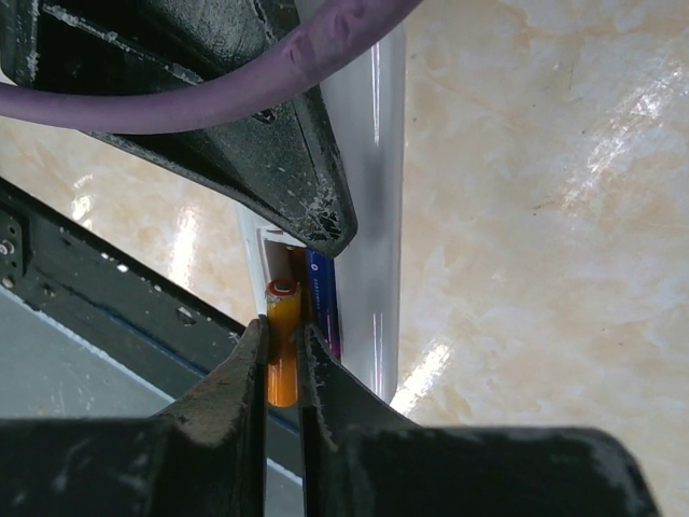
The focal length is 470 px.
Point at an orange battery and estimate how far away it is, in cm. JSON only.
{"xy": [281, 357], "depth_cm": 13.8}
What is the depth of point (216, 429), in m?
0.067
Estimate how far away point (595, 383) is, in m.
0.267
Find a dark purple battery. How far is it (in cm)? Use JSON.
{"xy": [322, 303], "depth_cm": 13.5}
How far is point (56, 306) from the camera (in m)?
0.436
